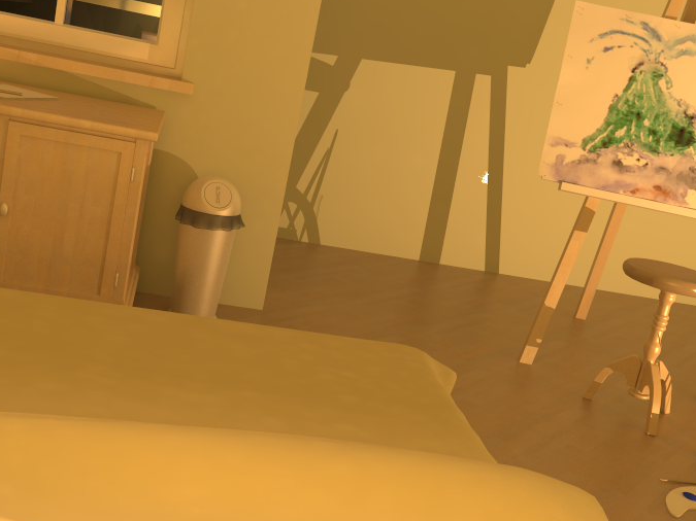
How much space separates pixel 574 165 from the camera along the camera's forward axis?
361 centimetres

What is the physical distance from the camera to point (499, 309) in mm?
4488

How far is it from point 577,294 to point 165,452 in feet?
13.8

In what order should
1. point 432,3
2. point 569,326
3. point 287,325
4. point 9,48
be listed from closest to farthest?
point 9,48, point 287,325, point 569,326, point 432,3

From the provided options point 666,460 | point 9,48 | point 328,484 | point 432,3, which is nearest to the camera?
point 328,484

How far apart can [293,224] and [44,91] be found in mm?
2022

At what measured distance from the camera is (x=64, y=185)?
2764 mm

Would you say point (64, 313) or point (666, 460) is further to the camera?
point (666, 460)

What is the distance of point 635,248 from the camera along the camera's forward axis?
5.42 m

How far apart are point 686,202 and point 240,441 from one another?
2.73 meters

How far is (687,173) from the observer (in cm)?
359

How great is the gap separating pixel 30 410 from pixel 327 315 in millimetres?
2376

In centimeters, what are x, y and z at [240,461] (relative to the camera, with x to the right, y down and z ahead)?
(-15, 29, 131)

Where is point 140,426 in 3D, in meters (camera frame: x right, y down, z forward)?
(-0.30, 0.24, 1.32)

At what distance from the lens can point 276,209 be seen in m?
3.59

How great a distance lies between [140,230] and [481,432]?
5.00 ft

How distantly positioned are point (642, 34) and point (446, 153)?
5.34 feet

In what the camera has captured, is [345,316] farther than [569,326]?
No

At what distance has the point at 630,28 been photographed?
11.8 feet

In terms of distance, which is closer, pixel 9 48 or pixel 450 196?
pixel 9 48

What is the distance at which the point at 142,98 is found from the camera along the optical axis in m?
3.40

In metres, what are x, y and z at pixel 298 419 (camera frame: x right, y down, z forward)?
(-0.09, 0.28, 1.63)

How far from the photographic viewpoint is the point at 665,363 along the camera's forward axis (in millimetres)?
4131
